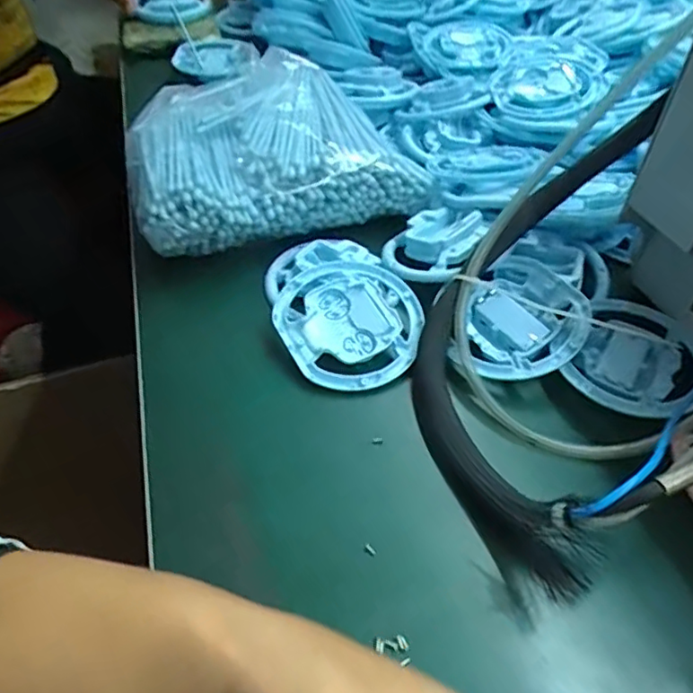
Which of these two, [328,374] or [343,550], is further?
[328,374]

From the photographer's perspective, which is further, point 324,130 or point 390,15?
point 390,15

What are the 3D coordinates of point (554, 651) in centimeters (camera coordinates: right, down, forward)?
(10.3, 15.0, 29.2)

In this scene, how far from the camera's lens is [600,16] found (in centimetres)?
73.7

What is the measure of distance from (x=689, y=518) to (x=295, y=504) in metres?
0.225

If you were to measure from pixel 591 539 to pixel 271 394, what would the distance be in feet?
0.693

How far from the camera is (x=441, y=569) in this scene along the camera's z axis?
1.040ft

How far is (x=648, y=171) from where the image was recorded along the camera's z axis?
1.244ft

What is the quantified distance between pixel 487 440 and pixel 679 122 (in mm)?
221

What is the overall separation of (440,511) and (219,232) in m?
0.272

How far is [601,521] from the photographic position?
0.296 metres

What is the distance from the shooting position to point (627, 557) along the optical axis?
1.049 feet

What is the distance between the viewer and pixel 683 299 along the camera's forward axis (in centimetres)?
43.0

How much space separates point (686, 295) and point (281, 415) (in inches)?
11.86

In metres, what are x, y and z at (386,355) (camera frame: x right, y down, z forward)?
(0.028, 0.007, 0.412)

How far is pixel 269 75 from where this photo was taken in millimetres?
621

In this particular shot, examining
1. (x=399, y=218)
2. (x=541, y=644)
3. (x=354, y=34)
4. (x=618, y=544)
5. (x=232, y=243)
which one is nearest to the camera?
(x=541, y=644)

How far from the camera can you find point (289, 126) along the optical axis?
1.757ft

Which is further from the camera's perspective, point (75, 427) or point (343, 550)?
point (75, 427)

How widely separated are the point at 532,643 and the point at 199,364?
287 millimetres

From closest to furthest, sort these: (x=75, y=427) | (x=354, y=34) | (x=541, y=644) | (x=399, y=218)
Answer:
(x=541, y=644) < (x=399, y=218) < (x=75, y=427) < (x=354, y=34)

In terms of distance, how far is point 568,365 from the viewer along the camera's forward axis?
15.38 inches

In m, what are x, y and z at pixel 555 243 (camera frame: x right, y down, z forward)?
(0.166, -0.082, 0.470)
